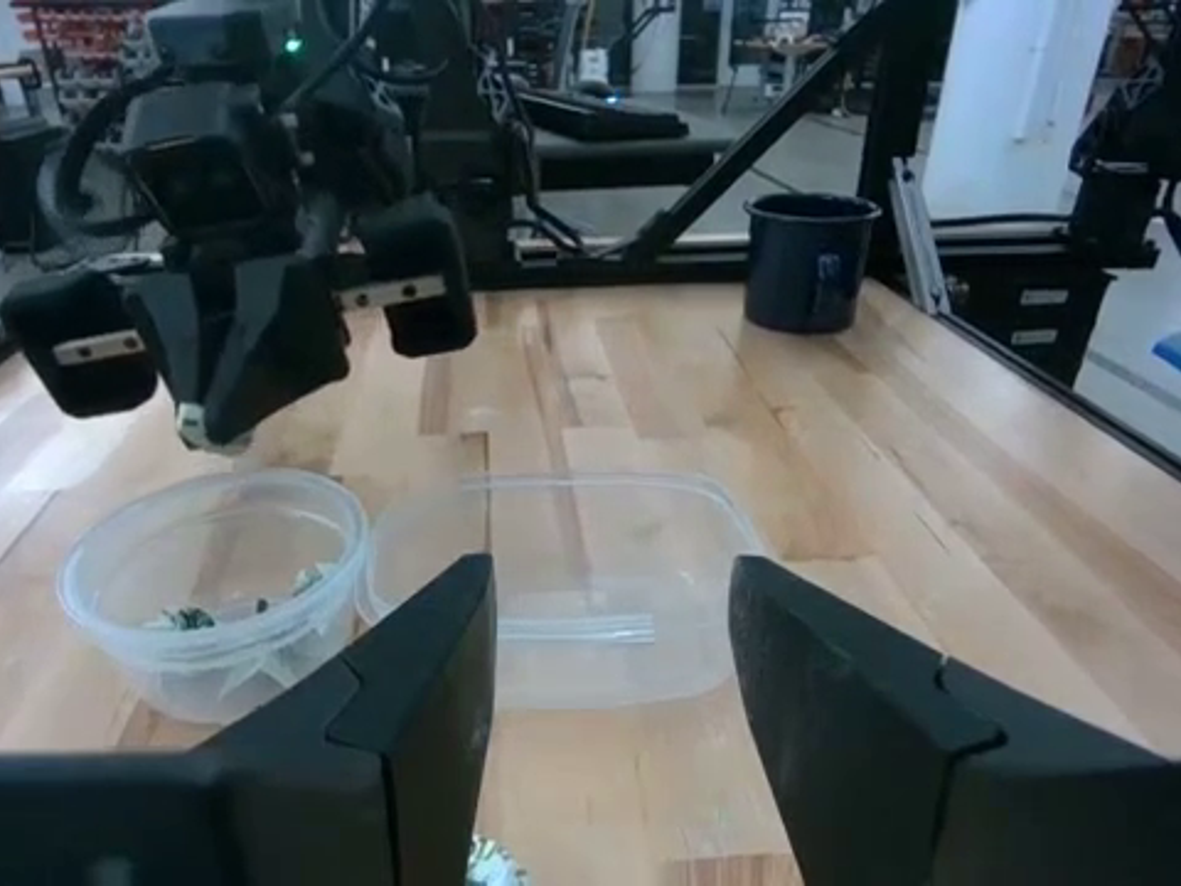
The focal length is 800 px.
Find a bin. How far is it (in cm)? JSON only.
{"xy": [217, 579], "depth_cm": 40.1}
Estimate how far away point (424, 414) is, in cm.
56.0
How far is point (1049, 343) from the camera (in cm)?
86.5
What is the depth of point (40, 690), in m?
0.345
